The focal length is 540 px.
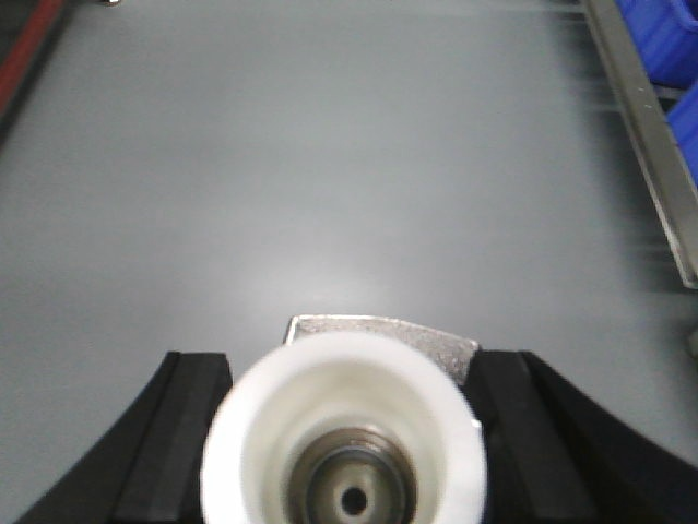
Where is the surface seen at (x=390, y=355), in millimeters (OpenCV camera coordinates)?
(9, 20, 118)

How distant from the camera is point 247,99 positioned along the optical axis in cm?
165.8

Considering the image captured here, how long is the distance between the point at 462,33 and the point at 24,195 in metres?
1.459

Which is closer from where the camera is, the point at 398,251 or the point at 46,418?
the point at 46,418

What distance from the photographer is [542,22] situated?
1901mm

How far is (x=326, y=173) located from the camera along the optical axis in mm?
1513

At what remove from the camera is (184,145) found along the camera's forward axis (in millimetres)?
1552

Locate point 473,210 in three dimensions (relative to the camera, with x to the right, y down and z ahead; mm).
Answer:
(336, -140, 1456)

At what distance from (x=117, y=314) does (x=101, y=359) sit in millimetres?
110

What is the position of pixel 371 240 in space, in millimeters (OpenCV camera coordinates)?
(59, -55, 1396)

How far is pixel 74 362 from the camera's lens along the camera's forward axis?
1.206 meters

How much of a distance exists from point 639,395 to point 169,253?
44.82 inches

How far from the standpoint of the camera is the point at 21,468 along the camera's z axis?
1.089m

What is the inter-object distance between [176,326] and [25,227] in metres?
0.510

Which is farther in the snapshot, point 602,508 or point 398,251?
point 398,251

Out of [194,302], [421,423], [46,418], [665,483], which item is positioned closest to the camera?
[665,483]

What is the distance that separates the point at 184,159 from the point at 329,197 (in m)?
0.430

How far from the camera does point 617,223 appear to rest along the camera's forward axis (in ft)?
4.725

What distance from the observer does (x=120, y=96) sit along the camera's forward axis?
5.419 feet

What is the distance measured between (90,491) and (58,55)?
2021 millimetres

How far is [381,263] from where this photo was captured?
136.1 centimetres

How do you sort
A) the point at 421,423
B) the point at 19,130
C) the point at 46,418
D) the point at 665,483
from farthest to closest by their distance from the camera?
the point at 19,130, the point at 46,418, the point at 421,423, the point at 665,483
